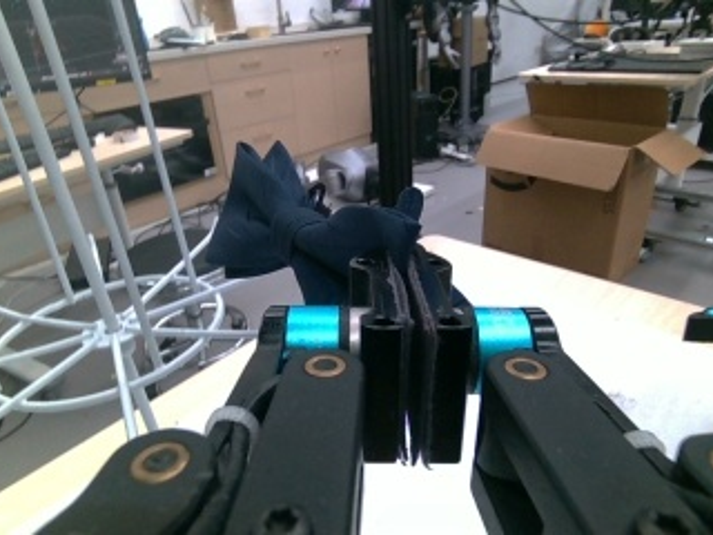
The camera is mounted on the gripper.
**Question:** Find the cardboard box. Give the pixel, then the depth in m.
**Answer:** <591, 168>, 1.54 metres

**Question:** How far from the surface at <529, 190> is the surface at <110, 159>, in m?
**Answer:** 1.40

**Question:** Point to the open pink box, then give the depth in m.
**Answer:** No open pink box visible

